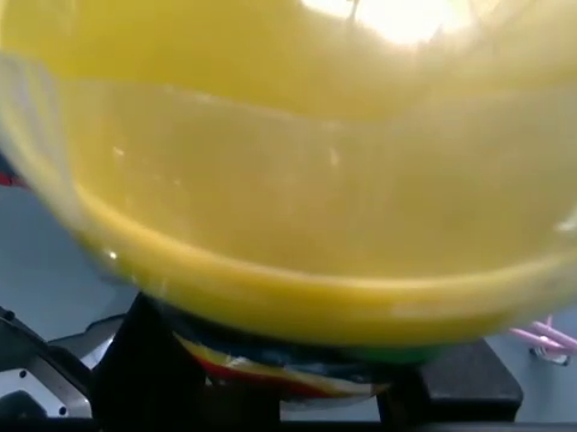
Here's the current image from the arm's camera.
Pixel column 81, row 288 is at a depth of ninety-eight centimetres.
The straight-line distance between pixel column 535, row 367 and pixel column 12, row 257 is one hundred forty centimetres.
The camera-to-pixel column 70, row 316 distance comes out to ninety-six centimetres.
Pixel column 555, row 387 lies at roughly one hundred one centimetres from the camera.
